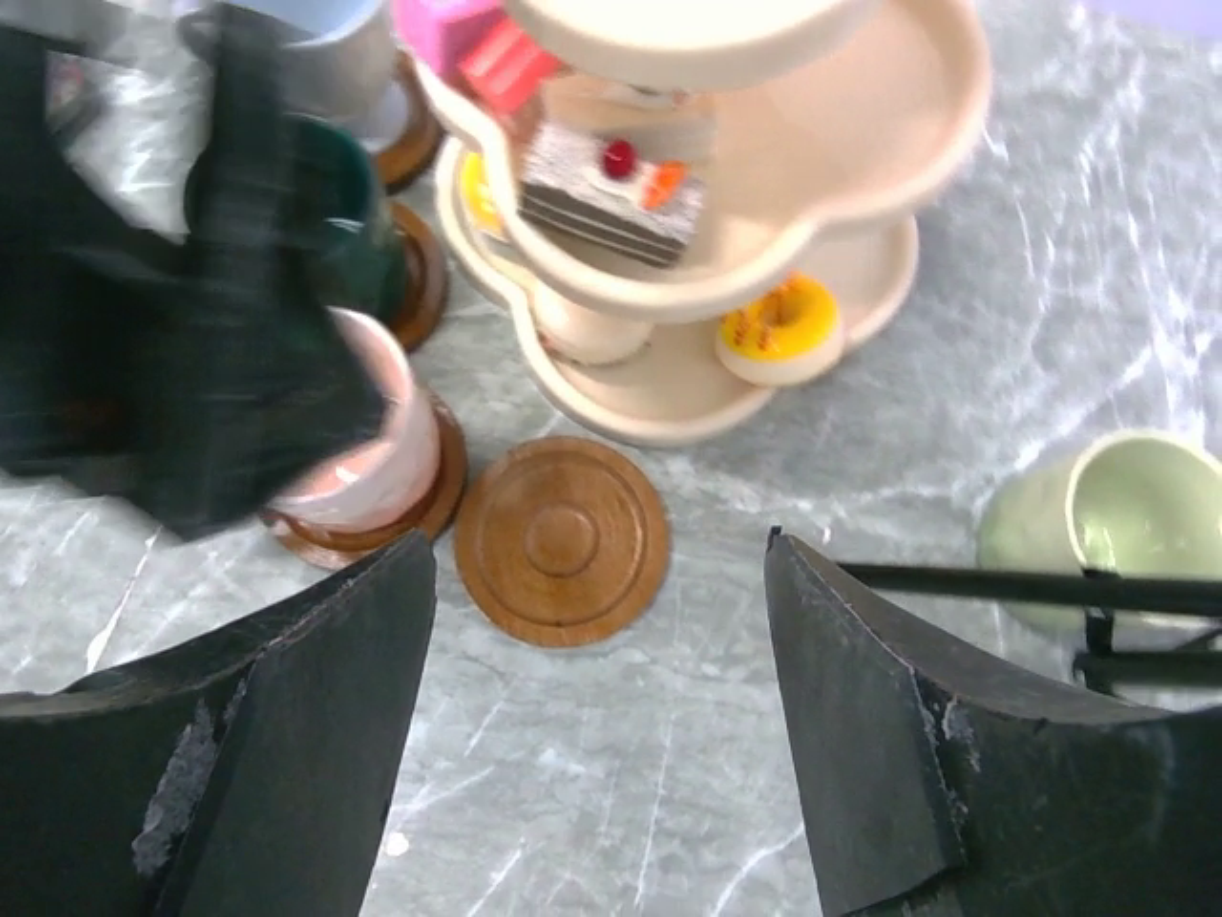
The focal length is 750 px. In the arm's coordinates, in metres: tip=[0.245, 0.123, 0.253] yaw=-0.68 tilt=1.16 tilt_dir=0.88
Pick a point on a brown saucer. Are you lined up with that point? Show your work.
Brown saucer: pixel (562, 533)
Where the gripper would land if lowered straight down: (606, 626)
Gap right in the picture ≈ -0.024 m
Gap up in the picture ≈ 0.047 m
Picture right, in the arm's axes = (cos(yaw), sin(yaw)) = (cos(-0.68), sin(-0.68)) = (0.778, -0.629)
Picture up, in the arm's axes = (-sin(yaw), cos(yaw)) = (0.629, 0.778)
Move = gap right · picture right + gap up · picture up = -0.024 · (0.778, -0.629) + 0.047 · (0.629, 0.778) = (0.011, 0.052) m
Target = tip + move = (0.245, 0.123) + (0.011, 0.052) = (0.256, 0.175) m
Length of the move = √(0.011² + 0.052²) = 0.053 m
Lined up (within 0.02 m)? 0.053 ≥ 0.02, so no
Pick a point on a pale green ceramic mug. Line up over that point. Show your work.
Pale green ceramic mug: pixel (1131, 507)
Where the gripper would land if lowered straight down: (606, 626)
Gap right in the picture ≈ 0.273 m
Gap up in the picture ≈ 0.060 m
Picture right, in the arm's axes = (cos(yaw), sin(yaw)) = (cos(-0.68), sin(-0.68)) = (0.778, -0.629)
Picture up, in the arm's axes = (-sin(yaw), cos(yaw)) = (0.629, 0.778)
Move = gap right · picture right + gap up · picture up = 0.273 · (0.778, -0.629) + 0.060 · (0.629, 0.778) = (0.250, -0.125) m
Target = tip + move = (0.245, 0.123) + (0.250, -0.125) = (0.495, -0.002) m
Length of the move = √(0.250² + (-0.125)²) = 0.280 m
Lined up already (within 0.02 m)? 0.280 ≥ 0.02, so no
